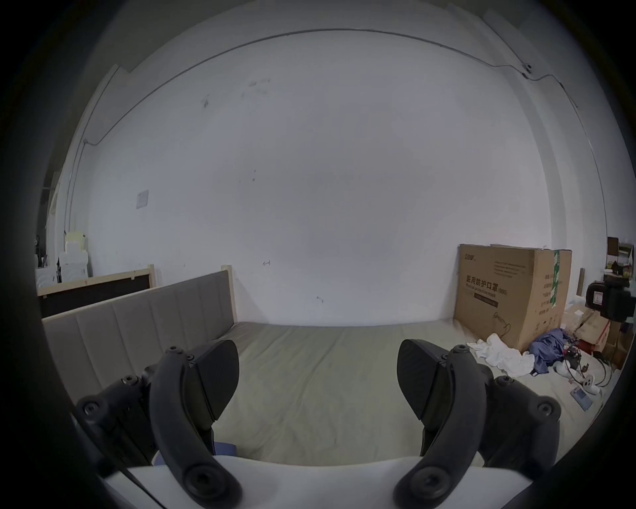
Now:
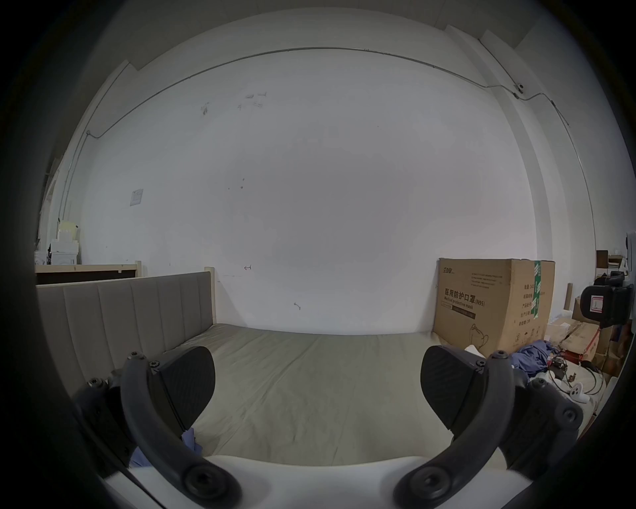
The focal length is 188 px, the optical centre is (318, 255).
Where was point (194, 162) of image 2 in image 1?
[200, 158]
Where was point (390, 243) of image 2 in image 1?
[411, 230]
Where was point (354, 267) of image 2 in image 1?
[377, 257]
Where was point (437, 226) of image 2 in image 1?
[457, 212]
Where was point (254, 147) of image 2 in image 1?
[262, 137]
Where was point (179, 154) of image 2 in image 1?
[183, 151]
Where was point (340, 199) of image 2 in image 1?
[358, 188]
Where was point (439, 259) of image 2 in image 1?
[460, 245]
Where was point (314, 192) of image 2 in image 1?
[331, 180]
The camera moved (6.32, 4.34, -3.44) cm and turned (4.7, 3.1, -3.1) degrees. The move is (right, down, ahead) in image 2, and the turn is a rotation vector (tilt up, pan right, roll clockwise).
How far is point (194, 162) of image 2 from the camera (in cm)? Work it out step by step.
In image 1: (200, 158)
Lens distortion: too large to triangulate
Depth: about 120.2 cm
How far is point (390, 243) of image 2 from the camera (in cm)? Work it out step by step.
In image 1: (411, 230)
Lens distortion: too large to triangulate
Depth: about 111.4 cm
